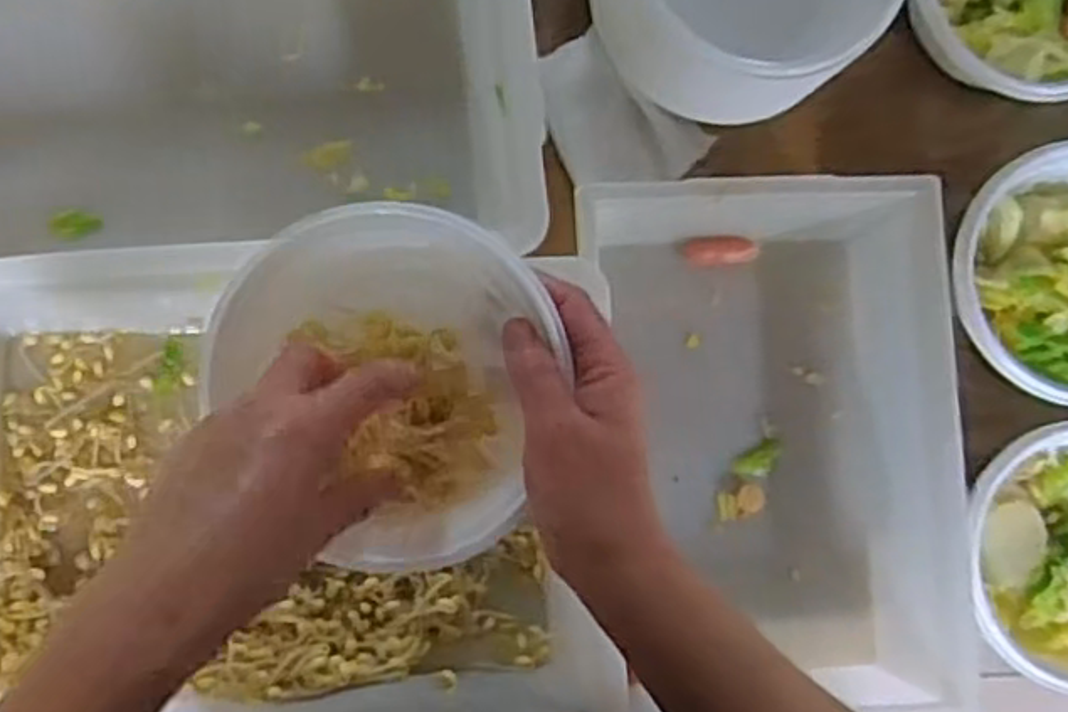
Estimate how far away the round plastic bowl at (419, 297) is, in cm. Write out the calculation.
Endpoints: (199, 369), (570, 369)
Physical span ≈ 17.4 cm
Span in pixels = 570 - 199 = 371 px
Focal length ≈ 1000 px
Distance from the camera = focal length · physical span / span in pixels = 1000 · 17.4 / 371 = 46.9 cm
